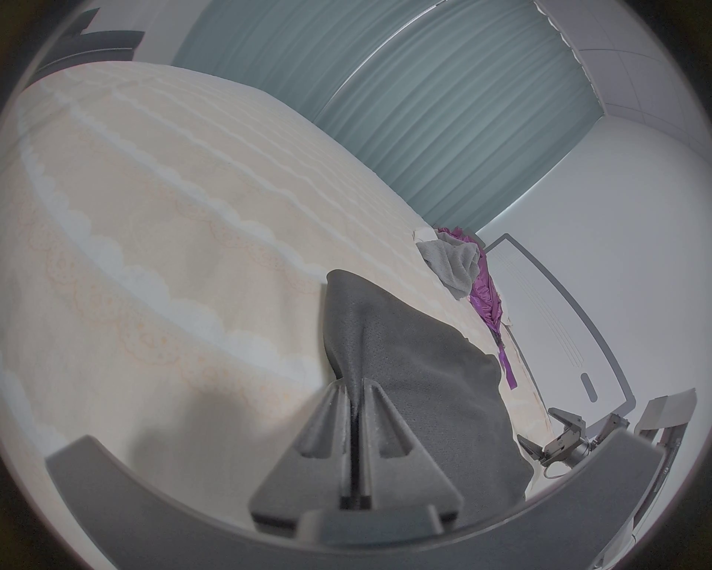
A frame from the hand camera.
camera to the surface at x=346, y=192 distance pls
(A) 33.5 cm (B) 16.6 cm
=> (A) 33.5 cm
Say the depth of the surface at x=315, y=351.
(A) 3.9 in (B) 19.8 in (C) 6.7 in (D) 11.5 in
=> (A) 3.9 in
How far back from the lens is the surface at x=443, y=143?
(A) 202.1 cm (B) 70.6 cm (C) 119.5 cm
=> (C) 119.5 cm
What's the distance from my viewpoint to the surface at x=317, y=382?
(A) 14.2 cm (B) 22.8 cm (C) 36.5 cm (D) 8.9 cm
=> (D) 8.9 cm
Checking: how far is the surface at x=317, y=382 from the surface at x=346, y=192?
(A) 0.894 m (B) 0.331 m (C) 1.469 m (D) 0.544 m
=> (B) 0.331 m
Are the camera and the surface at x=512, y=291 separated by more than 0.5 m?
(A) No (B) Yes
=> (B) Yes
